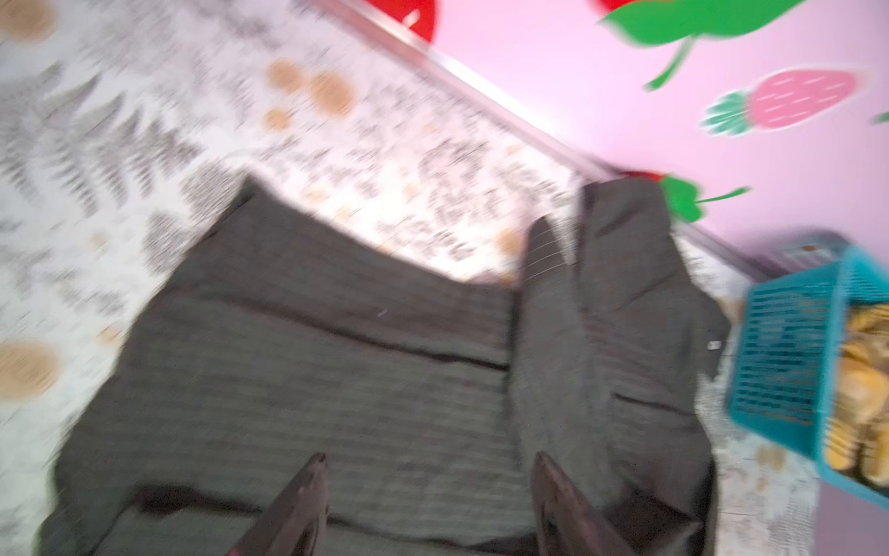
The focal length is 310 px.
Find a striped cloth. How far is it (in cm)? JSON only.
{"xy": [301, 346], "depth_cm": 26.9}
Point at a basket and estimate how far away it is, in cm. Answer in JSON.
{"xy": [798, 307], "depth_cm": 39.9}
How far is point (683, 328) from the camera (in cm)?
38.1
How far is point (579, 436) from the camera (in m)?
0.359
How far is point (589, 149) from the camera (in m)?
0.398
